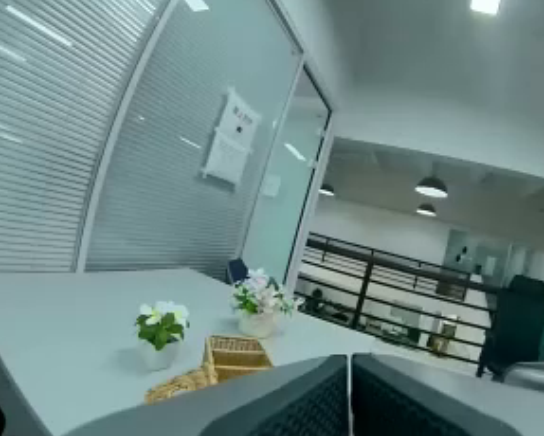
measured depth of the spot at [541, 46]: 1.8 meters
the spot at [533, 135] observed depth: 2.0 meters
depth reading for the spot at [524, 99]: 2.0 meters
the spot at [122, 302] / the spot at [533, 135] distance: 3.3 meters
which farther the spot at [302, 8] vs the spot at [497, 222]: the spot at [497, 222]
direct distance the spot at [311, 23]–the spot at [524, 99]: 2.2 meters
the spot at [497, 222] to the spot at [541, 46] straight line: 2.7 meters
